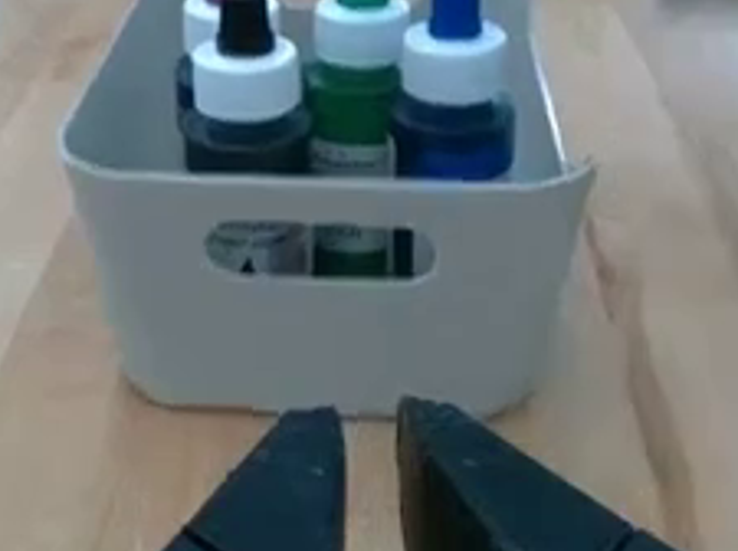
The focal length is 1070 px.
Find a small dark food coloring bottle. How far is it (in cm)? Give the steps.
Pixel: (454, 116)
Edges: (401, 57), (503, 57)
Apparent size = 503 - 401 = 102 px
True size ≈ 2.6 cm
Distance = focal length × true size / apparent size = 1070 × 2.6 / 102 = 27.3 cm
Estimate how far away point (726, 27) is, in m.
0.524
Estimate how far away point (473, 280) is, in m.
0.265
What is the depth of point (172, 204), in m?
0.259
